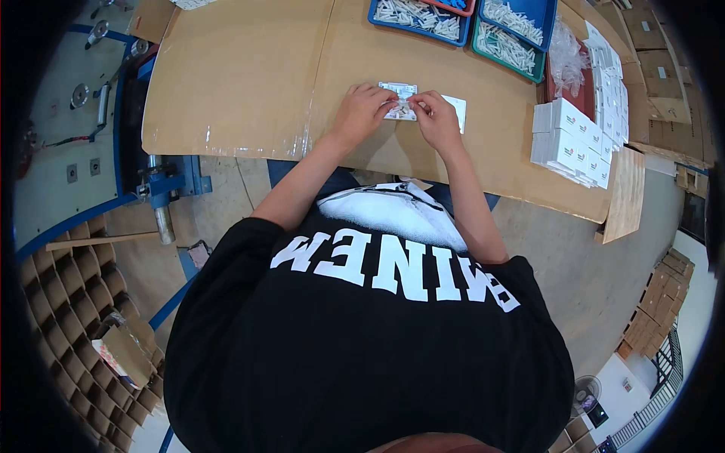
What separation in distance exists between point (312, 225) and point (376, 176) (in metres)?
0.922

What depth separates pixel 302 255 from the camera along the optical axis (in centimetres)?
25.0

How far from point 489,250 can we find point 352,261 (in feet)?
0.901

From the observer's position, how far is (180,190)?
3.601 feet

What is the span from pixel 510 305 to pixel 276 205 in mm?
379

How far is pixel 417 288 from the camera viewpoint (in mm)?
229

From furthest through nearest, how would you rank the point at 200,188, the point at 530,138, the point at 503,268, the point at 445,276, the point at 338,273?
the point at 200,188
the point at 530,138
the point at 503,268
the point at 445,276
the point at 338,273

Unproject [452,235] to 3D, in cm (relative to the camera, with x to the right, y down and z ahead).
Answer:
(12.5, 2.5, 32.9)

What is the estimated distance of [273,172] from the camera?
555 mm

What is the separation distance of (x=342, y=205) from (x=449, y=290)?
194 mm

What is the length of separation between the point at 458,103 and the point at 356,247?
0.435 meters

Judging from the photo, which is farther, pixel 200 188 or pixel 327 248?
pixel 200 188

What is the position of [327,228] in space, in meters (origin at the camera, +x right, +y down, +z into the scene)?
(-0.056, 0.012, 0.316)

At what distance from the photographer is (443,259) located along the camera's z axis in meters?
0.268

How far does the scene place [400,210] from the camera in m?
0.330

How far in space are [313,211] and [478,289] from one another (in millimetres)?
289

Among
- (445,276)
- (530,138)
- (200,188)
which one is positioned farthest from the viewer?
(200,188)

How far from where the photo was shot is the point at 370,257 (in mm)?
246

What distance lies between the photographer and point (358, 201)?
0.343m

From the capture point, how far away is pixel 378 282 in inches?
8.65

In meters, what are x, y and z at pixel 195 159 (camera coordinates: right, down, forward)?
(-1.063, -0.367, 1.094)

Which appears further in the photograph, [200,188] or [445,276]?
[200,188]
